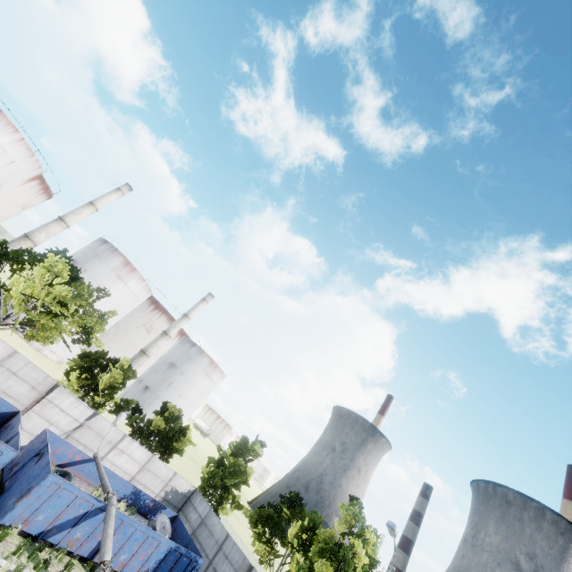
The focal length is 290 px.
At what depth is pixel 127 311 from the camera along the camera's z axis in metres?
49.8

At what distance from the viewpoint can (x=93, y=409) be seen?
21156mm

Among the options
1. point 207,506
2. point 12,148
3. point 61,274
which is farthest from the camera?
point 12,148

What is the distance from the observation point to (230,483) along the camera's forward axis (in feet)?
93.4

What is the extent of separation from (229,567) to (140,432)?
1277 centimetres

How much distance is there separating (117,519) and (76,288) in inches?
584

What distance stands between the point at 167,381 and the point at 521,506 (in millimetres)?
86971

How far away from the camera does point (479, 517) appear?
72.6 meters

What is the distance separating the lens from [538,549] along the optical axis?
207 feet

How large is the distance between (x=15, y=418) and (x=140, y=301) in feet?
128

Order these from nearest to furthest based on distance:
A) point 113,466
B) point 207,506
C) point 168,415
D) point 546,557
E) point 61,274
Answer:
point 61,274 < point 113,466 < point 207,506 < point 168,415 < point 546,557

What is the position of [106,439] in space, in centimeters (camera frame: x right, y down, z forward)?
(-1259, 1077, 2009)

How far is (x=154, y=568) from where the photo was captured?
15.8 m

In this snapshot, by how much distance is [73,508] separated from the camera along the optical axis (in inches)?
515

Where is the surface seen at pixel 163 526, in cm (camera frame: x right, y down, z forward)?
(-809, 1586, 1883)

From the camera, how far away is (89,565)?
13609 millimetres

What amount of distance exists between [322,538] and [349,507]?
264 centimetres

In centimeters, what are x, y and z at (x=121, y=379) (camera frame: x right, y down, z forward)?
(-1301, 737, 2256)

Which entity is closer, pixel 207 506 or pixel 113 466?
pixel 113 466

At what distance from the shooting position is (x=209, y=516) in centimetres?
2253

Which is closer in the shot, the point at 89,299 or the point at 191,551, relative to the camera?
the point at 191,551

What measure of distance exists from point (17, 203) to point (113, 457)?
8556 cm

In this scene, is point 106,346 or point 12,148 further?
point 106,346
